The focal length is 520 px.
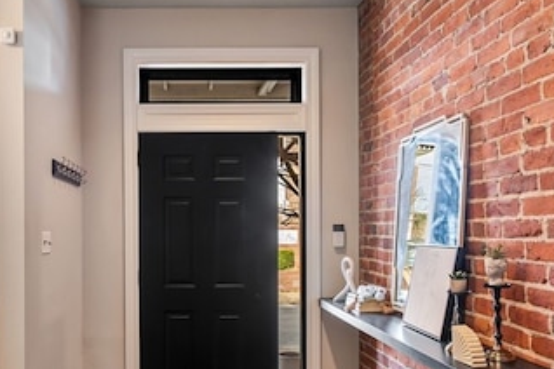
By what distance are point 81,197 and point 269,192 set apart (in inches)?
50.7

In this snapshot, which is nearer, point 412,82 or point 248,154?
point 412,82

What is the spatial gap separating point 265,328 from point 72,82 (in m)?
2.07

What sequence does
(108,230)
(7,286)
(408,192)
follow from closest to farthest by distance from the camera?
(7,286)
(408,192)
(108,230)

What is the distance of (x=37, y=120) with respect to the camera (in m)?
2.40

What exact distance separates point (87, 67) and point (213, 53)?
87 cm

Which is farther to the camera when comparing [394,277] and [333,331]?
[333,331]

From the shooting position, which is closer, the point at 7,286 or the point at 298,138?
the point at 7,286

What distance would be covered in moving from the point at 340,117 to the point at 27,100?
7.26ft

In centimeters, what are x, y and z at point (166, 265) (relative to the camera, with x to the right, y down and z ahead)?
(-77, 56, 353)

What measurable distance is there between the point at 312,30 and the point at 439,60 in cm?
134

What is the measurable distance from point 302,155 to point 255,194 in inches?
17.2

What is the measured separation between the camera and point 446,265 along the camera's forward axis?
7.76ft

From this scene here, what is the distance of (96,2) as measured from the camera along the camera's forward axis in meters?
3.51

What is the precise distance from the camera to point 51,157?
8.64 feet

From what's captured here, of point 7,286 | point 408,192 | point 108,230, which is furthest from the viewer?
point 108,230

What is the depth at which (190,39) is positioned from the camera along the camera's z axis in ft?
12.1

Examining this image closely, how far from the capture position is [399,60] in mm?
3190

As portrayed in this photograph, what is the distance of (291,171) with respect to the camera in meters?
3.84

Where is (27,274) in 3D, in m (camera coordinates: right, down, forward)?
(-1.11, 0.40, 2.17)

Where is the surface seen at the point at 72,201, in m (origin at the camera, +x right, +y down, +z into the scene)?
(-1.28, 0.10, 3.12)

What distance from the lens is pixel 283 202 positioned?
3.80m

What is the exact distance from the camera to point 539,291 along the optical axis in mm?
1918
